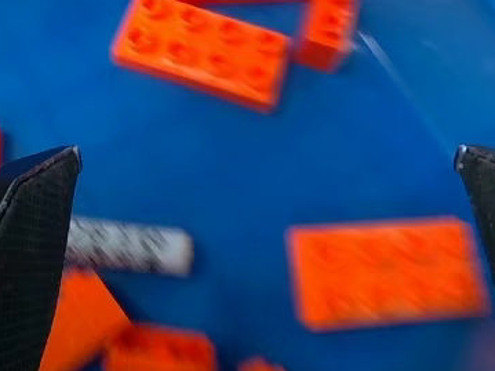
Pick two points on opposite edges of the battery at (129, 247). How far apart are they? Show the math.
Actual span ≈ 1.4 cm
Opposite edges: (127, 270), (133, 223)
Apparent span = sqrt((133 - 127)^2 + (270 - 223)^2) = 47 px
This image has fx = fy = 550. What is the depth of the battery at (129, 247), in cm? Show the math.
Depth = focal length * actual span / apparent span = 550 * 1.4 / 47 = 16.4 cm
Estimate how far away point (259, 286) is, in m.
0.172
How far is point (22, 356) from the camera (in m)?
0.073
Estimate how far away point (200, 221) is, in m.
0.181
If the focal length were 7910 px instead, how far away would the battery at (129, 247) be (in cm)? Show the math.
Depth = focal length * actual span / apparent span = 7910 * 1.4 / 47 = 235.6 cm
